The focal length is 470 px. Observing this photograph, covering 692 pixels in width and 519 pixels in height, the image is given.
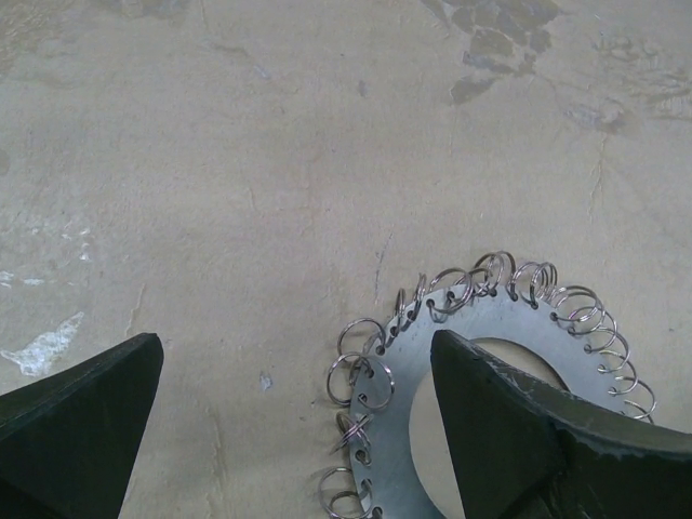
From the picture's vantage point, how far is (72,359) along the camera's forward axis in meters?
0.17

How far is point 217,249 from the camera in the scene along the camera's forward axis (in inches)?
7.90

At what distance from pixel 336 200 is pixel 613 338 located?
0.16 meters

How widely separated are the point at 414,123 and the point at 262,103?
8.1 centimetres

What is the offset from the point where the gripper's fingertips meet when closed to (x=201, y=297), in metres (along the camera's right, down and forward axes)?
(-0.045, -0.010, 0.046)

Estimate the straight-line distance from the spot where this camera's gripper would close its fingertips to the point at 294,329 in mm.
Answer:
55

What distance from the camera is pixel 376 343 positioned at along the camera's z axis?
0.691 ft

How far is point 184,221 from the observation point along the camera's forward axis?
20.0cm

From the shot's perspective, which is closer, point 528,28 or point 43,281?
point 43,281

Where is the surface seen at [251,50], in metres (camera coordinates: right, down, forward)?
(-0.048, -0.105, 0.232)

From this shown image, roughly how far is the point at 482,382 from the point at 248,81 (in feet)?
0.61

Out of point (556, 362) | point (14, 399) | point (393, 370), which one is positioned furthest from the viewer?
point (556, 362)

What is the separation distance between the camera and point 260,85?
22.8cm

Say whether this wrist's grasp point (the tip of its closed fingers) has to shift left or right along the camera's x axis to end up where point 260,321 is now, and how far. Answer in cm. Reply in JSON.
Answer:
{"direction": "left", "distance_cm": 2.1}

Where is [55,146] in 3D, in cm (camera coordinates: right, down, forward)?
(-12.5, -4.9, 19.2)

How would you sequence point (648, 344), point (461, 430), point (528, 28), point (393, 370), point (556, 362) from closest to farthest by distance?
point (461, 430) → point (393, 370) → point (556, 362) → point (648, 344) → point (528, 28)

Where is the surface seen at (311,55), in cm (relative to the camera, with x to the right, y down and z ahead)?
(-1.8, -10.6, 24.2)

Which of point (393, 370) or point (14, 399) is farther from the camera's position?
point (393, 370)

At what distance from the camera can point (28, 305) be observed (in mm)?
173

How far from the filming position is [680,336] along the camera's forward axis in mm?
263

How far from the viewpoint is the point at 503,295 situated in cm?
23.7

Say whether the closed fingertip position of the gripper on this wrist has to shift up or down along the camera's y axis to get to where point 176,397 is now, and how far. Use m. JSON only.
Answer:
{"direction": "down", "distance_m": 0.029}

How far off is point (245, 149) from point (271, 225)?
0.128 ft

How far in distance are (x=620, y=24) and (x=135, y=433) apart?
1.218ft

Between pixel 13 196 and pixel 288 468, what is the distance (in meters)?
0.16

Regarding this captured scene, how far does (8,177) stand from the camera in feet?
0.60
